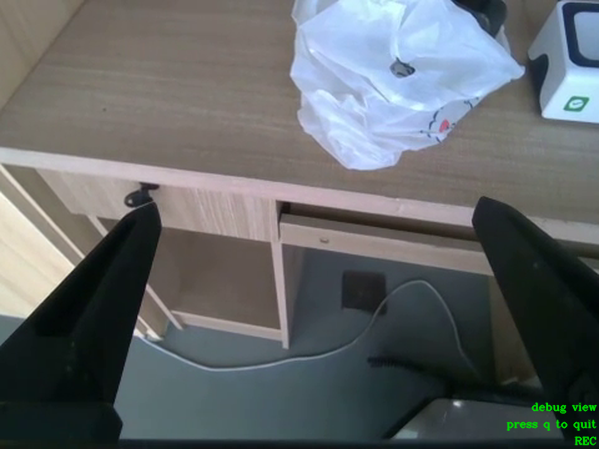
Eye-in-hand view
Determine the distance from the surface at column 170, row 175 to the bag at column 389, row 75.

228 millimetres

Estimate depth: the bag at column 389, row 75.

343 millimetres

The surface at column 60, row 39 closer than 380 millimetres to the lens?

no

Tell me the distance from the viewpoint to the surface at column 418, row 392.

956 millimetres

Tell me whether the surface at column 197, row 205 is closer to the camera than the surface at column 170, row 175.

no

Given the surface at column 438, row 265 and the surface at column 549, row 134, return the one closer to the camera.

the surface at column 549, row 134

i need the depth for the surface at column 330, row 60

371 millimetres

